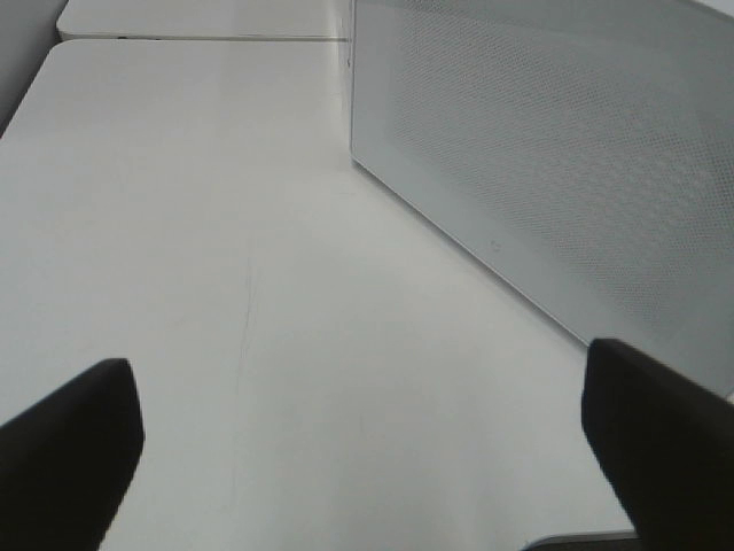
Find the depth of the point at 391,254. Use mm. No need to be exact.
485 mm
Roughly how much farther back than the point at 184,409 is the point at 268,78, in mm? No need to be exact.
268 mm
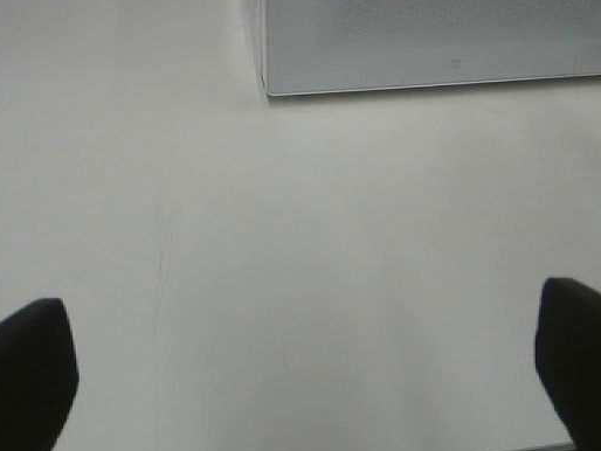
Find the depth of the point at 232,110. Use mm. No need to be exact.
521 mm
